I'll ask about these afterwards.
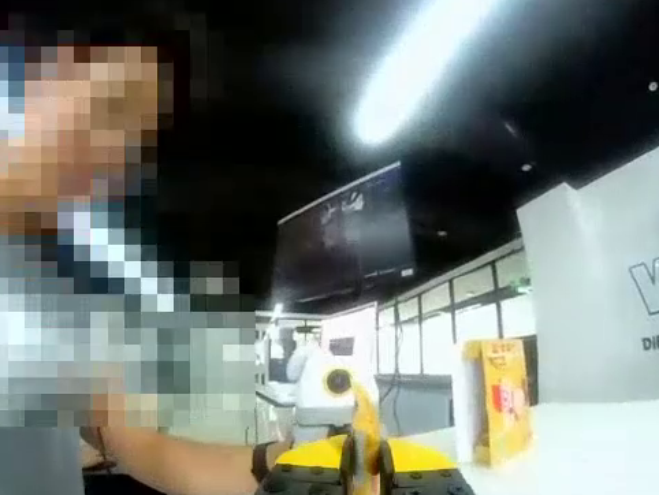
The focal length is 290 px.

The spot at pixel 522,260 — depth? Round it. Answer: 10ft
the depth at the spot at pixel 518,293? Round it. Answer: 10ft
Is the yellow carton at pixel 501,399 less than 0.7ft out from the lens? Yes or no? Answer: no
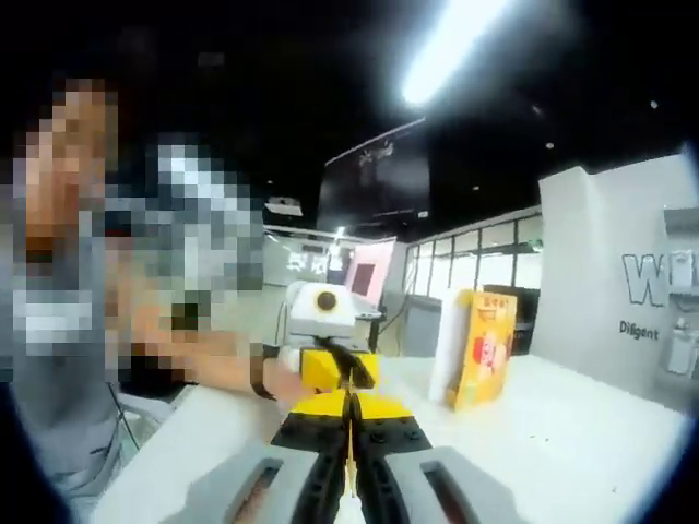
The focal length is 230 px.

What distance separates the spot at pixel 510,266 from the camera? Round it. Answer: 11ft
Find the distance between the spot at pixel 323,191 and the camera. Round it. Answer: 3ft
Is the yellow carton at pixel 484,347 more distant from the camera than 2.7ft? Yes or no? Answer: no
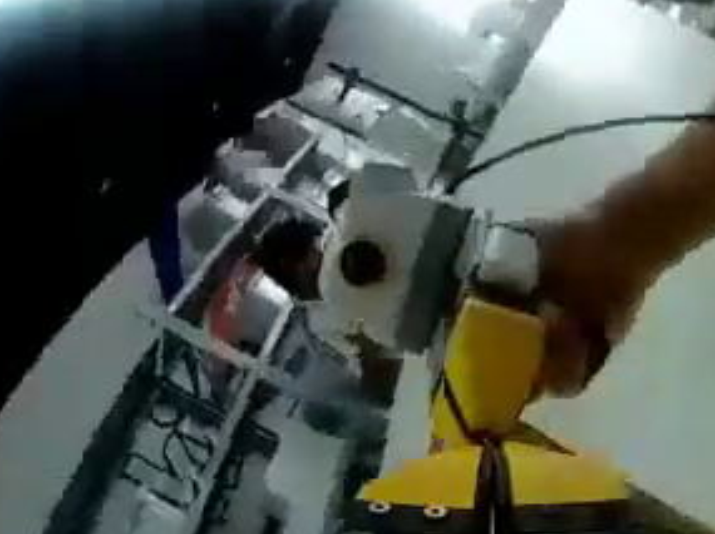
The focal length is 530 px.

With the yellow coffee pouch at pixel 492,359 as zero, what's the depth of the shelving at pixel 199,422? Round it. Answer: 10ft
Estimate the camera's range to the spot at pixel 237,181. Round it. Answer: 13ft
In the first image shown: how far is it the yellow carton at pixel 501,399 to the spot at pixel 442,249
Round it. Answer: 11ft
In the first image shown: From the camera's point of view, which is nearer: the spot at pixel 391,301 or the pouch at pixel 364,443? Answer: the pouch at pixel 364,443
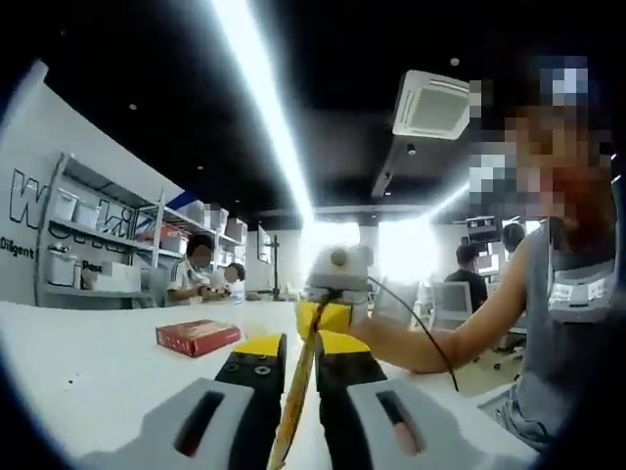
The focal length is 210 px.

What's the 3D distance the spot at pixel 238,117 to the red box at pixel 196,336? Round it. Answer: 8ft
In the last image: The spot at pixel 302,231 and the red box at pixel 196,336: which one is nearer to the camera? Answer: the red box at pixel 196,336
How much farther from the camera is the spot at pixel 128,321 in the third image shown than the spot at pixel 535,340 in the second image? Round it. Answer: 5ft
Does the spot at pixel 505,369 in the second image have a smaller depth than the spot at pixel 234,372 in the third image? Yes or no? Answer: yes
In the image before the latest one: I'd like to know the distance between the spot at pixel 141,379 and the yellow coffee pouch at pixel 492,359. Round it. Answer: 10ft
